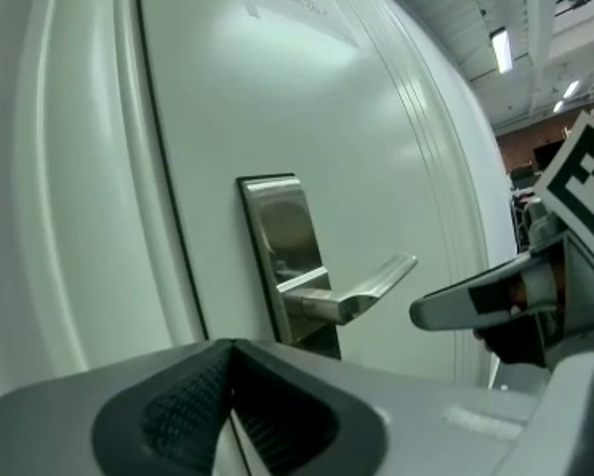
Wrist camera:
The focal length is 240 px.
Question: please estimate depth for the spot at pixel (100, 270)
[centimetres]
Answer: 12 cm.

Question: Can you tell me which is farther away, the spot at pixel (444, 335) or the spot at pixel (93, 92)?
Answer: The spot at pixel (444, 335).

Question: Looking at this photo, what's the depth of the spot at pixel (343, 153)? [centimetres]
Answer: 31 cm.

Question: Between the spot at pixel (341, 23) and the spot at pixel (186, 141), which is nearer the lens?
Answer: The spot at pixel (186, 141).

